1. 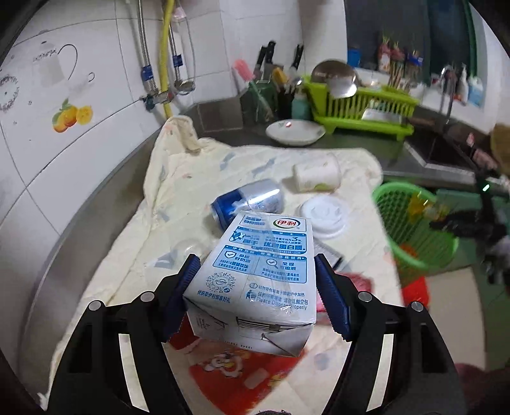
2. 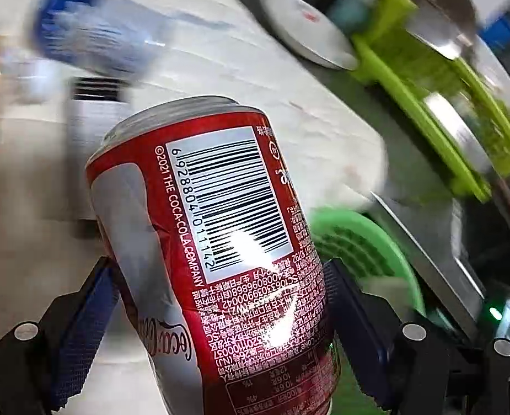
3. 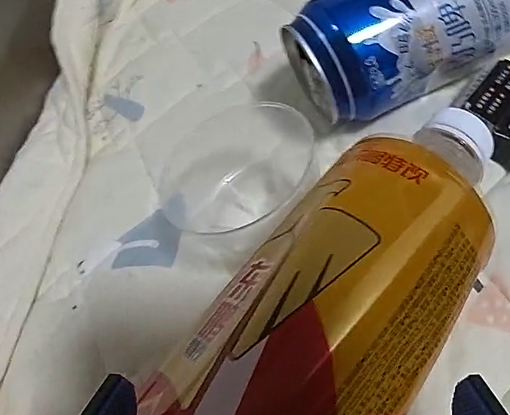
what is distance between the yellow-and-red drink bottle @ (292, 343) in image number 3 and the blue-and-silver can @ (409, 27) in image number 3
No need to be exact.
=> From the yellow-and-red drink bottle @ (292, 343) in image number 3 to the blue-and-silver can @ (409, 27) in image number 3 it is 14 cm.
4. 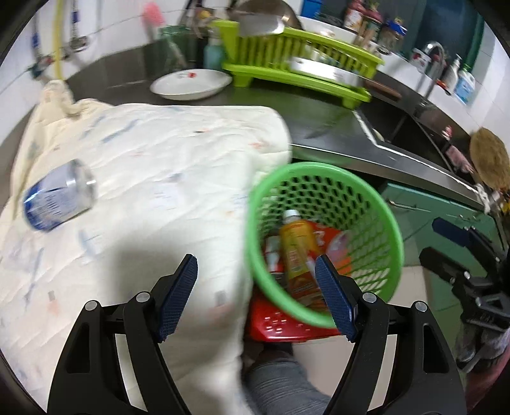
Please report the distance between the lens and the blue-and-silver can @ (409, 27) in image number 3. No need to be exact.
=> The photo places the blue-and-silver can @ (409, 27) in image number 3 at a depth of 17 cm.
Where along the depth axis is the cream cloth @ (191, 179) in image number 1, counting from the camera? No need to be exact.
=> From the lens, the cream cloth @ (191, 179) in image number 1 is about 46 cm away.
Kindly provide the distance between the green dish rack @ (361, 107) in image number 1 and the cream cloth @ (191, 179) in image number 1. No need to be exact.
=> distance from the green dish rack @ (361, 107) in image number 1 to the cream cloth @ (191, 179) in image number 1 is roughly 56 cm
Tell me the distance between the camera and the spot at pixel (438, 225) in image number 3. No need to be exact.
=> The scene depth at the spot at pixel (438, 225) in image number 3 is 12 cm.
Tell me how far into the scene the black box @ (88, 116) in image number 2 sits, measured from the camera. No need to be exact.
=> The black box @ (88, 116) in image number 2 is at a depth of 21 cm.
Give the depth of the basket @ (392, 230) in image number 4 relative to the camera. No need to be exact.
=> Seen from the camera, the basket @ (392, 230) in image number 4 lies at a depth of 28 cm.
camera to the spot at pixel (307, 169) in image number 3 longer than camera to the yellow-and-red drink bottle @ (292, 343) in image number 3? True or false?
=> true
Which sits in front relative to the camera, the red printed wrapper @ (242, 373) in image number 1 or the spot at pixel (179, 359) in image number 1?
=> In the comparison between the red printed wrapper @ (242, 373) in image number 1 and the spot at pixel (179, 359) in image number 1, the closer to the camera is the red printed wrapper @ (242, 373) in image number 1.
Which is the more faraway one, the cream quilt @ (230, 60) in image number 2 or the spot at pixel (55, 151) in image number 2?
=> Of the cream quilt @ (230, 60) in image number 2 and the spot at pixel (55, 151) in image number 2, the one with the larger depth is the cream quilt @ (230, 60) in image number 2.
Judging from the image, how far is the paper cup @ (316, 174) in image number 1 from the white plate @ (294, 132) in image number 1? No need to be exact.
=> The white plate @ (294, 132) in image number 1 lies at a distance from the paper cup @ (316, 174) in image number 1 of about 31 cm.
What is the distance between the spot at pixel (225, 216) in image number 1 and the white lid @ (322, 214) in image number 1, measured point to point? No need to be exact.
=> As the crow flies, the spot at pixel (225, 216) in image number 1 to the white lid @ (322, 214) in image number 1 is 16 cm.
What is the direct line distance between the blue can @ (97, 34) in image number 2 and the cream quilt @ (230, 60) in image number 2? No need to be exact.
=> Straight-line distance, the blue can @ (97, 34) in image number 2 to the cream quilt @ (230, 60) in image number 2: 18 cm.
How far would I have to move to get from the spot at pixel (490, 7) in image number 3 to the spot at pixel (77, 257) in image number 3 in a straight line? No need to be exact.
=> Straight-line distance, the spot at pixel (490, 7) in image number 3 to the spot at pixel (77, 257) in image number 3: 24 cm.
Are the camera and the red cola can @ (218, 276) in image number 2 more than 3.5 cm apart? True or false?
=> true
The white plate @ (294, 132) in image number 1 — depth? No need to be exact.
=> Looking through the camera, the white plate @ (294, 132) in image number 1 is about 60 cm away.
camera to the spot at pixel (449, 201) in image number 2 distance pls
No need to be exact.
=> The spot at pixel (449, 201) in image number 2 sits 56 cm from the camera.
